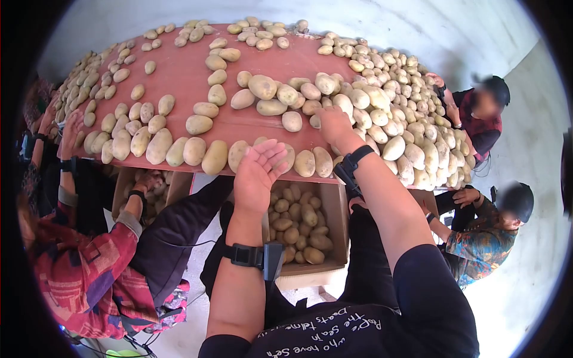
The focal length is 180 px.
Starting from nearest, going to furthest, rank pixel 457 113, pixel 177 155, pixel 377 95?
pixel 177 155, pixel 377 95, pixel 457 113

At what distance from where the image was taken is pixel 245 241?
0.909 ft

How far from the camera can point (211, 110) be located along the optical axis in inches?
16.94

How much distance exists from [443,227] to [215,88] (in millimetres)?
989

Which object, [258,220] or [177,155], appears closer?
[258,220]

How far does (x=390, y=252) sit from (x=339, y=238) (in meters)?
0.374

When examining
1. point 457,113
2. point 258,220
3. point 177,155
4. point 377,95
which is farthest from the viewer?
point 457,113

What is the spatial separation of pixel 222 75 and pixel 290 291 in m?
0.909

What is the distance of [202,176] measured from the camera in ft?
2.847

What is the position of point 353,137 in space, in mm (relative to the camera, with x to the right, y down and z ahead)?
(120, -79, 368)

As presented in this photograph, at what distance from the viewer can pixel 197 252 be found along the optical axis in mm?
690

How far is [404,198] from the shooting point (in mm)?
278

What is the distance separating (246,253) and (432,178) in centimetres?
64.8

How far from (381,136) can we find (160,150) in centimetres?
61.3

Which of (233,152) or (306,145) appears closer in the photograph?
(233,152)

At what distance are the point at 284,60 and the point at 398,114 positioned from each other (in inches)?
18.70

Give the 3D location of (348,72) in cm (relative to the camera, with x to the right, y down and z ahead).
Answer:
(22.4, -43.5, 67.0)

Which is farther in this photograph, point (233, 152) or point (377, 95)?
point (377, 95)

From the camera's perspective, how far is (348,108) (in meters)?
0.493

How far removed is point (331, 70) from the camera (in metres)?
0.644

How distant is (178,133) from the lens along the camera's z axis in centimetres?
42.5

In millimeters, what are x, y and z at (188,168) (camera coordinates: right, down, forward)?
(-280, -16, 419)

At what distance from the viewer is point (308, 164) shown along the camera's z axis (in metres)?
0.444
